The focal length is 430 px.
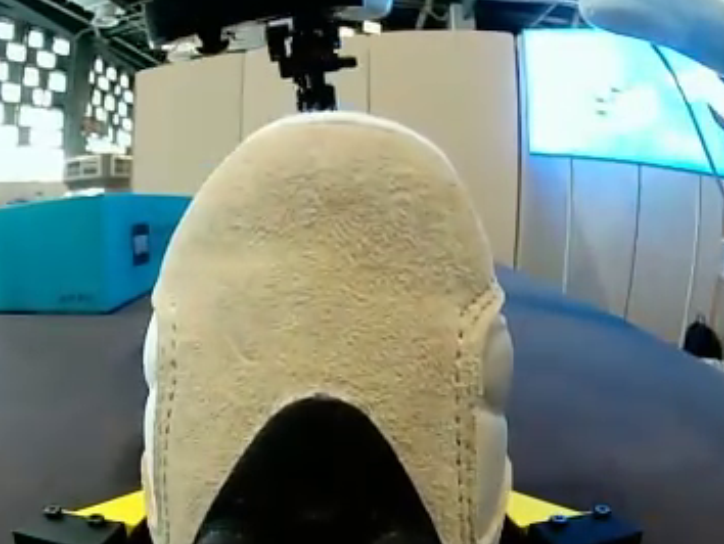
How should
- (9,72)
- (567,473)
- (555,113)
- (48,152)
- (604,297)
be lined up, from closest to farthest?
(567,473) → (555,113) → (604,297) → (9,72) → (48,152)

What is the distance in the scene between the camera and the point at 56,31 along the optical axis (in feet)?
16.716

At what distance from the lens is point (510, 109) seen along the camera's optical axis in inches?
82.72

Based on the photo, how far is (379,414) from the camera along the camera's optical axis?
0.078m

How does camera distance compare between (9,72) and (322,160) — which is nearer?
(322,160)

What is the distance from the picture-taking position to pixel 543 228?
2205 millimetres

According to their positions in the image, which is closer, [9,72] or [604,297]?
[604,297]

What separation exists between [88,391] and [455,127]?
2220 mm

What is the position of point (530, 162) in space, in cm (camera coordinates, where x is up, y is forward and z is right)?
(60.0, 214.4, 90.0)

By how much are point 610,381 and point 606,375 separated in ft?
0.042

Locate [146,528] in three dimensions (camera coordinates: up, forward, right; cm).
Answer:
(-6.2, 8.3, -5.3)

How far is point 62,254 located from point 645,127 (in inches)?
81.41

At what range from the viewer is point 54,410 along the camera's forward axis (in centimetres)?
20.9

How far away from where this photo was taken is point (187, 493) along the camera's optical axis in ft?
0.242

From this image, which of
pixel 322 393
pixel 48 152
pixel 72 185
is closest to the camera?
pixel 322 393

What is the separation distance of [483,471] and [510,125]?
2.327 meters

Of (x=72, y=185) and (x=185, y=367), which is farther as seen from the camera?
(x=72, y=185)

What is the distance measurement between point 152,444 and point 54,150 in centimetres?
770.0

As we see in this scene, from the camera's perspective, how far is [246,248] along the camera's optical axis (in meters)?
0.085

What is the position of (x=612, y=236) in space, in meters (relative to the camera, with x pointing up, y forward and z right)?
(0.249, 2.247, 1.477)

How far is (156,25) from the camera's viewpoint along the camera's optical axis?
18.3 cm

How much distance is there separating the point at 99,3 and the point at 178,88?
4536mm

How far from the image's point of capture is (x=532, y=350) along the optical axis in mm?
362
